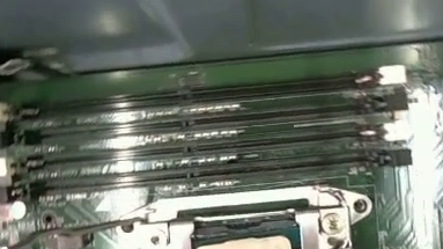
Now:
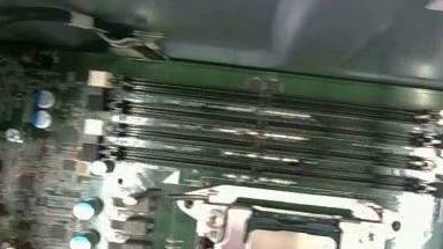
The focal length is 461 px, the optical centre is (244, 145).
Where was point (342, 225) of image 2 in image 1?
[299, 217]
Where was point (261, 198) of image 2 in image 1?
[205, 206]
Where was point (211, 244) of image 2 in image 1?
out of view
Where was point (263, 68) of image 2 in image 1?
[178, 63]
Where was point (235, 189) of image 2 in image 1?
[174, 202]
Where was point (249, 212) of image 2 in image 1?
[192, 226]
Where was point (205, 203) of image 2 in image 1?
[144, 224]
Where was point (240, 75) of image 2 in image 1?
[153, 76]
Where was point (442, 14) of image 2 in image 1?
out of view
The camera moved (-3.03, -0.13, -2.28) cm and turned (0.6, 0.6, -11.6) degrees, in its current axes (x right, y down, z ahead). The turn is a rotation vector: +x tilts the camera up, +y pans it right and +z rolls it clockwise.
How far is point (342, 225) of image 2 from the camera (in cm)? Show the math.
Same point in image 1: (299, 217)
Lens distortion: small
With the camera's turn undone = (299, 217) rotated by (-0.6, -0.6, 11.6) degrees = (278, 231)
Parallax in x = 278 - 342 = -64 px
Pixels from centre = 278 - 244 = 34 px
Depth = (focal length · move right - pixels from centre · move ahead) / parallax = (461 · (-3.03) - 34 · (-2.28)) / (-64) = (-1396.83 - (-77.52)) / (-64) = -1319.31 / (-64) = 20.6 cm
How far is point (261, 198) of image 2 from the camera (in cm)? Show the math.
Same point in image 1: (205, 206)
Lens distortion: small
With the camera's turn undone = (205, 206) rotated by (-0.6, -0.6, 11.6) degrees = (188, 201)
Parallax in x = 188 - 261 = -73 px
Pixels from centre = 188 - 244 = -56 px
Depth = (focal length · move right - pixels from centre · move ahead) / parallax = (461 · (-3.03) - (-56) · (-2.28)) / (-73) = (-1396.83 - 127.68) / (-73) = -1524.51 / (-73) = 20.9 cm
